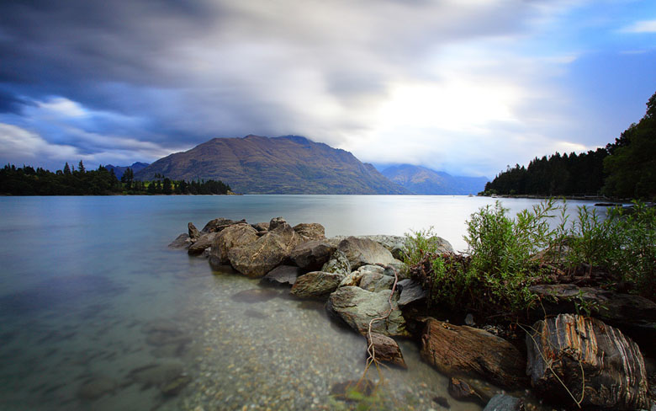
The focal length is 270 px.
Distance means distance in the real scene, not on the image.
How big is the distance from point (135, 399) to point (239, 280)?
7.35m

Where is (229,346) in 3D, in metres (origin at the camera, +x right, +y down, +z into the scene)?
(-2.50, 3.56, 6.87)

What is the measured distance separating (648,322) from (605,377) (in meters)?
1.53

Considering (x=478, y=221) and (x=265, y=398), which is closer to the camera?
(x=265, y=398)

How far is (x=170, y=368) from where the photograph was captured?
19.8 feet

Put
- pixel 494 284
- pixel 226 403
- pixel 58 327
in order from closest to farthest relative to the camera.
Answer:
pixel 226 403
pixel 494 284
pixel 58 327

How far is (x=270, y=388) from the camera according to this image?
534 centimetres

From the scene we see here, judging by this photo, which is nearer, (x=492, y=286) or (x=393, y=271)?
(x=492, y=286)

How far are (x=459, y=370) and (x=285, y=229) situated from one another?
10.8 metres

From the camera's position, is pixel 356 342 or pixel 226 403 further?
pixel 356 342

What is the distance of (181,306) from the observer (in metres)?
9.52

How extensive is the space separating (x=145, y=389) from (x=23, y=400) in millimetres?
2191

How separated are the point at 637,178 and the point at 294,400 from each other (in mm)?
66364

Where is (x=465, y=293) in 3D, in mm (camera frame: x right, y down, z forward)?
(3499, 2236, 6918)

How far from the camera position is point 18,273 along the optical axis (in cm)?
1400

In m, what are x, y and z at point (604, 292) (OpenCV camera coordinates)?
(5.43, 1.71, 5.35)

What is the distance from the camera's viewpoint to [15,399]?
17.1 feet

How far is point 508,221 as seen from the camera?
251 inches

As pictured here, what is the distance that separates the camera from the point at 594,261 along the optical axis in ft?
20.1

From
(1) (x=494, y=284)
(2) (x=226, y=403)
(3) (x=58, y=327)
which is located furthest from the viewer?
(3) (x=58, y=327)

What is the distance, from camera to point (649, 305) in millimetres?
4902

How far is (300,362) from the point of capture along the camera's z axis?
623 cm

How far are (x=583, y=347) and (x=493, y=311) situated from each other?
187cm
